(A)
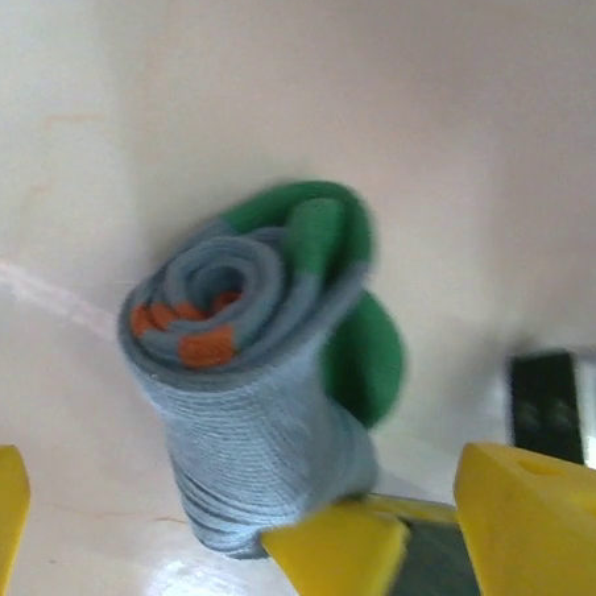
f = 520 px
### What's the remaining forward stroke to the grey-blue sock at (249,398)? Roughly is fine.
2 cm

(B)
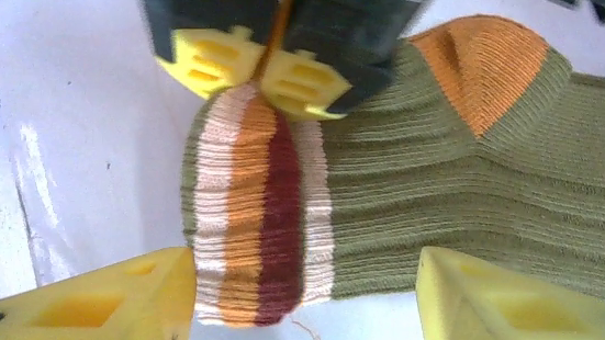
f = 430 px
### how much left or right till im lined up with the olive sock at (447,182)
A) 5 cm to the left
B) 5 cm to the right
B) 5 cm to the right

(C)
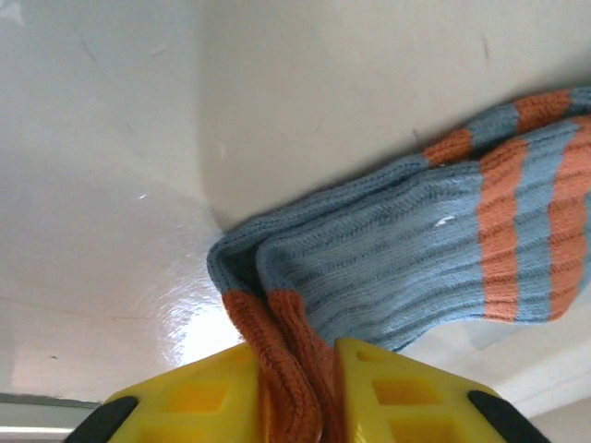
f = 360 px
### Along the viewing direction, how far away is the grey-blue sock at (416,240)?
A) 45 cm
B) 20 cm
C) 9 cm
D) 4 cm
C) 9 cm

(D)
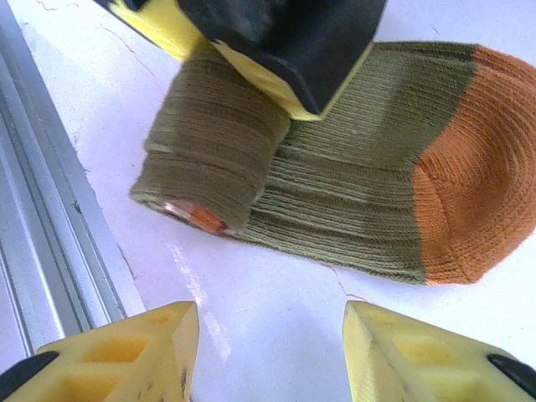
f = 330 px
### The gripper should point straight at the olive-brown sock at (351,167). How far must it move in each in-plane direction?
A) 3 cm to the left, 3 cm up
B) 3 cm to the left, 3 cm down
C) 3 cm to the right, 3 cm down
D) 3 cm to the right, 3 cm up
D) 3 cm to the right, 3 cm up

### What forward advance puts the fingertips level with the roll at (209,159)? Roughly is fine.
3 cm

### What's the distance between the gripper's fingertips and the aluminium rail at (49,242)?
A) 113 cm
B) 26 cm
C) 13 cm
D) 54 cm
C) 13 cm

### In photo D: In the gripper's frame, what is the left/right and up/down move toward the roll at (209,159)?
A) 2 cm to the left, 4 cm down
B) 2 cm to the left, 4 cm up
B) 2 cm to the left, 4 cm up

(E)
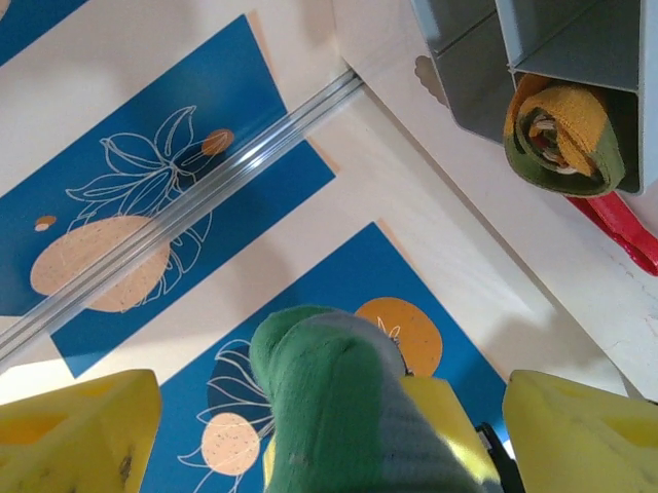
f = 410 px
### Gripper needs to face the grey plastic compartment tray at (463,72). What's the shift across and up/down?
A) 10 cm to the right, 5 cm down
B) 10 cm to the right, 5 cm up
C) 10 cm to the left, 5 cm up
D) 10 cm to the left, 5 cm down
B) 10 cm to the right, 5 cm up

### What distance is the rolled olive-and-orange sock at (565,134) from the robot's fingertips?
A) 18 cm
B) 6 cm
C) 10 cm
A) 18 cm

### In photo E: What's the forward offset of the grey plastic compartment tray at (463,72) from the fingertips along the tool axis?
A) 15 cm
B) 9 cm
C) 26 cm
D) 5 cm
C) 26 cm

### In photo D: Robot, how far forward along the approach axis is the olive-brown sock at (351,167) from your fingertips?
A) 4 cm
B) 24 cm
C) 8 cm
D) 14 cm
A) 4 cm

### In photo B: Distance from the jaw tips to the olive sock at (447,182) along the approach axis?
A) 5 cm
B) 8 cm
A) 5 cm

